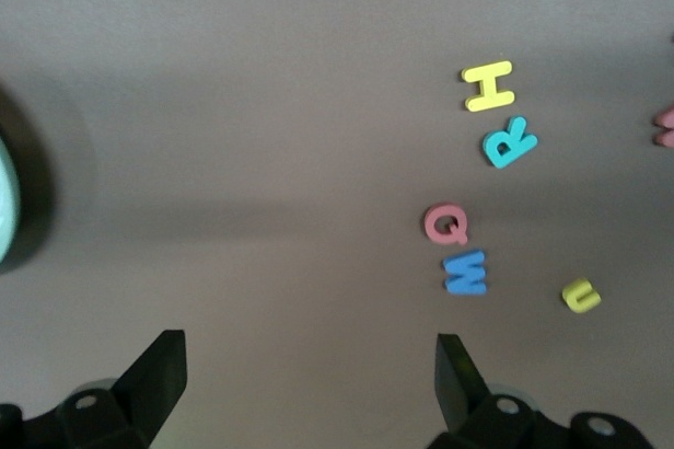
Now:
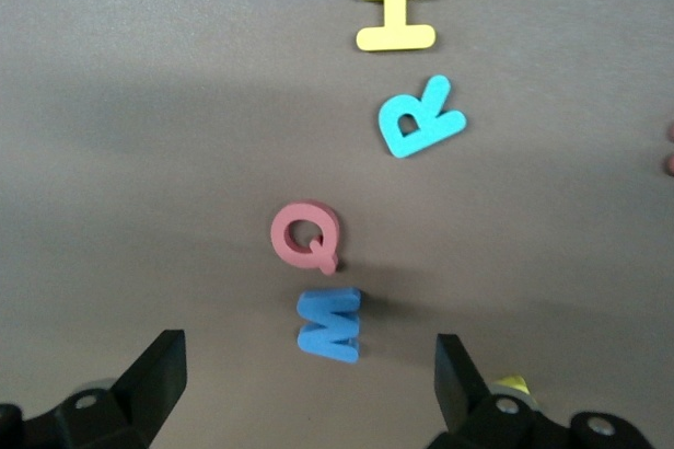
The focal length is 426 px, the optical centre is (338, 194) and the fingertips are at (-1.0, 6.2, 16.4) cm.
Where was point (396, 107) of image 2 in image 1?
[495, 139]
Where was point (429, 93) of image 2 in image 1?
[514, 128]
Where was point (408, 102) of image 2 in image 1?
[502, 135]
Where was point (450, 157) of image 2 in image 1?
[530, 163]
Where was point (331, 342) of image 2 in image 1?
[469, 283]
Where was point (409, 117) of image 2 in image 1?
[504, 144]
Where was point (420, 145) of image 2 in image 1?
[512, 158]
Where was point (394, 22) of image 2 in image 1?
[489, 93]
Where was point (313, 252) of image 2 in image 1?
[453, 233]
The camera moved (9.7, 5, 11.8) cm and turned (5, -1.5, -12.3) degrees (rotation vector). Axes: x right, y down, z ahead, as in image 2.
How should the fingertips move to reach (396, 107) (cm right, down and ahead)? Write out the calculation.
Match in image 1: (495, 139)
Lens distortion: small
Without the rotation = (495, 139) rotated by (-5, 1.5, 12.3) degrees = (511, 212)
Shift in x = 511 − 396 = 115 px
Pixels from centre = 511 − 338 = 173 px
Depth = (focal length × move right − pixels from centre × move ahead) ÷ shift = (426 × 9.7 − 173 × 11.8) ÷ 115 = (4132.2 − 2041.4) ÷ 115 = 2090.8 ÷ 115 = 18.2 cm
Right of the camera = (x − centre x) × depth ÷ focal length = (396 − 338) × 18.2 ÷ 426 = 2.5 cm
Down from the camera = (y − centre y) × depth ÷ focal length = (107 − 194) × 18.2 ÷ 426 = -3.7 cm
Offset = (right, down, depth) − fingertips = (2.5, -3.7, 18.2) − (-1.0, 6.2, 16.4) = (3.5, -9.9, 1.8) cm
Would closing now pinch that exact spot? no
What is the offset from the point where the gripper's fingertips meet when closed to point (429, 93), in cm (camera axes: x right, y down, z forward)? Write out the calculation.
Match in image 1: (514, 128)
Lens distortion: small
Without the rotation = (514, 128) rotated by (-5, 1.5, 12.3) degrees = (532, 205)
Shift in y = 205 − 93 = 112 px
Pixels from centre = 205 − 194 = 11 px
Depth = (focal length × move down − pixels from centre × move ahead) ÷ shift = (426 × 5 − 11 × 11.8) ÷ 112 = (2130 − 129.8) ÷ 112 = 2000.2 ÷ 112 = 17.9 cm
Right of the camera = (x − centre x) × depth ÷ focal length = (429 − 338) × 17.9 ÷ 426 = 3.8 cm
Down from the camera = (y − centre y) × depth ÷ focal length = (93 − 194) × 17.9 ÷ 426 = -4.2 cm
Offset = (right, down, depth) − fingertips = (3.8, -4.2, 17.9) − (-1.0, 6.2, 16.4) = (4.8, -10.4, 1.5) cm
Would closing now pinch that exact spot? no
